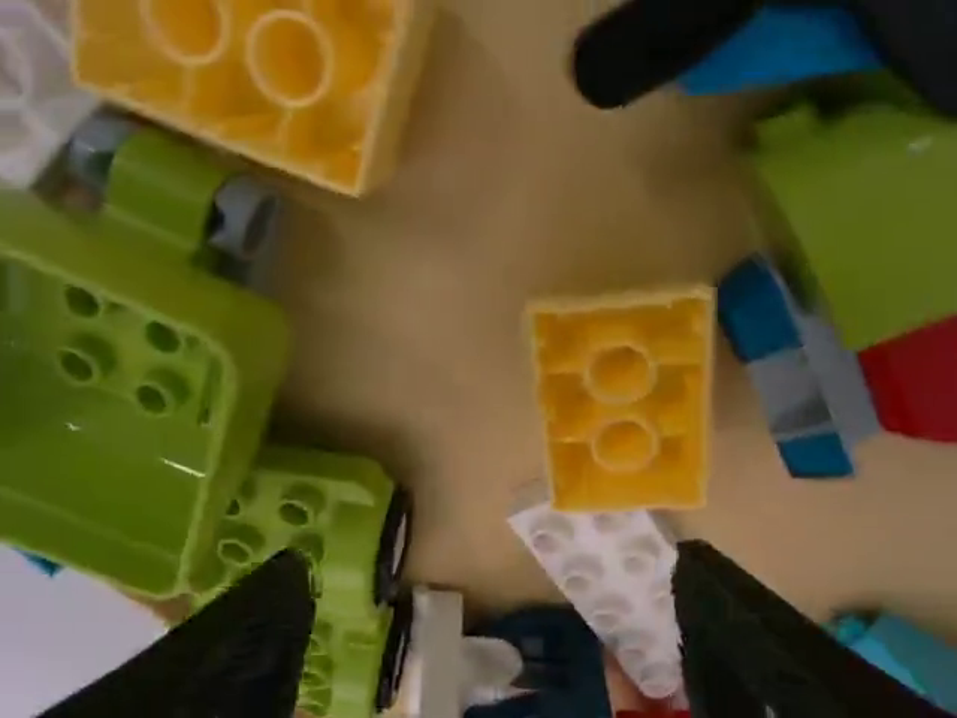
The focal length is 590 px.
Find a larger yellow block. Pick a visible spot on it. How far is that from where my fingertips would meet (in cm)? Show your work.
Where the fingertips would meet: at (494, 576), depth ≈ 9.5 cm
Larger yellow block: at (367, 126), depth ≈ 9.8 cm
Forward = object depth - fingertip depth = 9.8 - 9.5 = 0.3 cm
Right of the fingertips ≈ -2.1 cm
Down from the fingertips ≈ -7.5 cm
Straight-line distance = √(forward² + right² + down²) = √(0.3² + (-2.1)² + (-7.5)²) = 7.8 cm
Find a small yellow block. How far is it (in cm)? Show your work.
Position in the image: (621, 401)
Edge pixels: (541, 410), (711, 395)
Size in the image = √((711 - 541)² + (410 - 395)²) = 171 px
Real size ≈ 3.3 cm
Distance from the camera = focal length × real size / size in the image = 590 × 3.3 / 171 = 11.4 cm
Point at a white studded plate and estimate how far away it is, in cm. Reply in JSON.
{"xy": [606, 585], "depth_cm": 15.7}
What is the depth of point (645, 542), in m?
0.15
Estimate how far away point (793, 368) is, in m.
0.12
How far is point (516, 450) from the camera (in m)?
0.15
